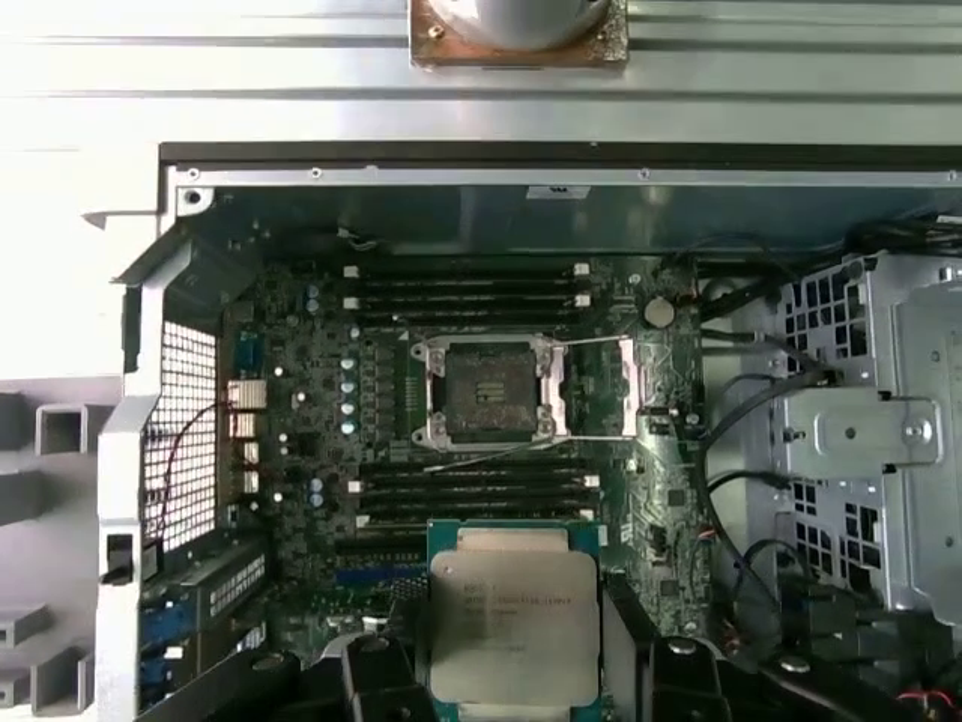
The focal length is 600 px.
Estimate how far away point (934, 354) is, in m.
0.322
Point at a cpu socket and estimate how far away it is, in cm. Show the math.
Pixel: (492, 384)
Edge pixels: (426, 394), (560, 391)
Span in the image = √((560 - 426)² + (394 - 391)²) = 134 px
Real span ≈ 8.6 cm
Depth = focal length · real span / span in the image = 600 · 8.6 / 134 = 38.5 cm
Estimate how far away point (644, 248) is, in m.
0.393
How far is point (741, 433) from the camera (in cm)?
41.1
